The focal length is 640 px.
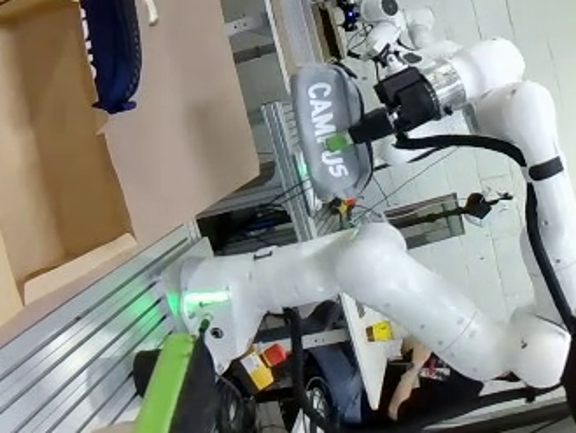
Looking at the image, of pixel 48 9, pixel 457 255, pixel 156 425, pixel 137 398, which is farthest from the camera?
pixel 457 255

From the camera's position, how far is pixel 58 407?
28.77 inches

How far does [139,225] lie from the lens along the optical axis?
752mm

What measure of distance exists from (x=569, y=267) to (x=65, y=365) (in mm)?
716

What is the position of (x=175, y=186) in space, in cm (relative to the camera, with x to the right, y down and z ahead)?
(-15.5, -4.0, 86.9)

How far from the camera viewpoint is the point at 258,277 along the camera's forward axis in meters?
1.079

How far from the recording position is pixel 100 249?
0.524 metres

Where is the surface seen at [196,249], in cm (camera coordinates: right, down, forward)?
(-17.5, 6.4, 121.1)

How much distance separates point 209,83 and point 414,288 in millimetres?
484

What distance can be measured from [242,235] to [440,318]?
5.060 feet

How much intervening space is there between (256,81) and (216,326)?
1.469 m

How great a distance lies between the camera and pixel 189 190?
91.6 centimetres

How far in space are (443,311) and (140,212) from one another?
0.494 m

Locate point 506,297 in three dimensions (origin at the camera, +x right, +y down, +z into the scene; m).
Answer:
(1.260, 0.480, 3.517)

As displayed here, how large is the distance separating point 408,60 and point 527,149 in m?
0.235

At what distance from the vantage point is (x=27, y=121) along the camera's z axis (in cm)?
55.4

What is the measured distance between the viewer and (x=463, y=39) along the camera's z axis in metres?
3.159

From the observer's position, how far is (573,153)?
10.448 ft

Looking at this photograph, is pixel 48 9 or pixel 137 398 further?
pixel 137 398

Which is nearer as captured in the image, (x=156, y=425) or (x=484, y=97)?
(x=156, y=425)

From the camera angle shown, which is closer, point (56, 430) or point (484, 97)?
point (56, 430)

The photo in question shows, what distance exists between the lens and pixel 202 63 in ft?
3.442

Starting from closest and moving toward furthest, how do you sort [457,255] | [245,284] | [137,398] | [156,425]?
1. [156,425]
2. [137,398]
3. [245,284]
4. [457,255]
